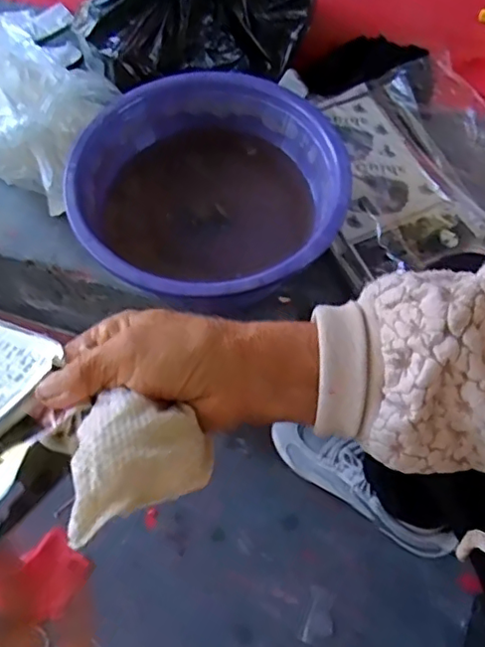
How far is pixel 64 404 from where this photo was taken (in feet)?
0.96

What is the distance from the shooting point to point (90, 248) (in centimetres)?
57.3

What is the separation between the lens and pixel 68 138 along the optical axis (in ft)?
2.14

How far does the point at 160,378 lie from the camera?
0.943 ft

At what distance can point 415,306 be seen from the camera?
0.936 feet

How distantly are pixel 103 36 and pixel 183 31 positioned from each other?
0.318 feet

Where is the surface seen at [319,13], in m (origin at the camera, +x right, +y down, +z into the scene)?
(0.120, -0.485, 0.928)

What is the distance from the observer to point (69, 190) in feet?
2.00

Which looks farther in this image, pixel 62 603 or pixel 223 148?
pixel 223 148

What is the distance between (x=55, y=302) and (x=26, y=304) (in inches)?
2.30

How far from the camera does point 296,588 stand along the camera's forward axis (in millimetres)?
685

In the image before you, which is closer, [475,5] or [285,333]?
[285,333]

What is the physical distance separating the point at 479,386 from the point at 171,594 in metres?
0.53

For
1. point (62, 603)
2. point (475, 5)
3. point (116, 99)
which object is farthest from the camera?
point (475, 5)

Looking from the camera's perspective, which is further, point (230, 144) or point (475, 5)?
point (475, 5)

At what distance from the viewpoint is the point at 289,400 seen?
0.995ft

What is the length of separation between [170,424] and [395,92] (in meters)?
0.65

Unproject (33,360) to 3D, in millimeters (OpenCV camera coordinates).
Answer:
(-118, 21, 329)

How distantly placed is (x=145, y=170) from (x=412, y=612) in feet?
2.00

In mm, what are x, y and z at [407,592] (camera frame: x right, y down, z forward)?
(194, 317, 699)

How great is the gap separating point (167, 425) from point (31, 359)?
102 millimetres

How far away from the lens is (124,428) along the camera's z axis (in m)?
0.27

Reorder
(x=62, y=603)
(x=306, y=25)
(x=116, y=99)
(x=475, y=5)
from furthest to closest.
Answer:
1. (x=475, y=5)
2. (x=306, y=25)
3. (x=116, y=99)
4. (x=62, y=603)
